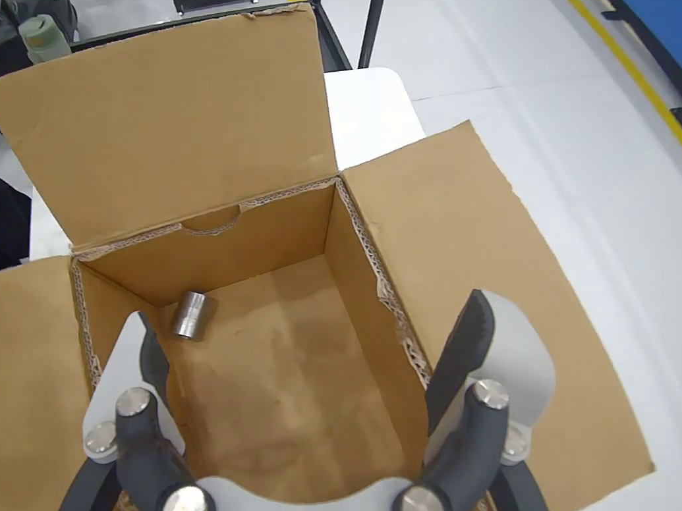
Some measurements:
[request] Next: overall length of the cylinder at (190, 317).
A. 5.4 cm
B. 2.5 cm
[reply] A.
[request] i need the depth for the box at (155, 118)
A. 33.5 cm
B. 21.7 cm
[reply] B.
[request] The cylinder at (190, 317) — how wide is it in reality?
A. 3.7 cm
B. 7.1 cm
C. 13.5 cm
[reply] A.
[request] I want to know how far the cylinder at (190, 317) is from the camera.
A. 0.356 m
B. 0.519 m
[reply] A.
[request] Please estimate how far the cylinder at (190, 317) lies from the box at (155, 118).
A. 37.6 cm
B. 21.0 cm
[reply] B.
